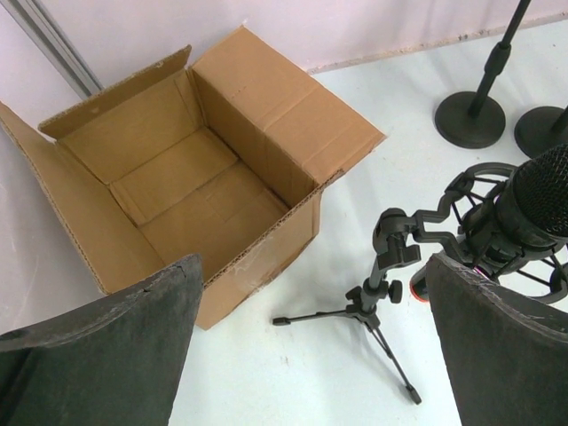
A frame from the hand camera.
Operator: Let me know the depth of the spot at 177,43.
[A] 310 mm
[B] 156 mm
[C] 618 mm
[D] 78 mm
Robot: [C] 618 mm
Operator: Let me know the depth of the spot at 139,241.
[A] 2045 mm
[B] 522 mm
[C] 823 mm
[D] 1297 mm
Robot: [B] 522 mm
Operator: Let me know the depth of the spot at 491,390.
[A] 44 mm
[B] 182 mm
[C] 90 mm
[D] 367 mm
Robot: [C] 90 mm
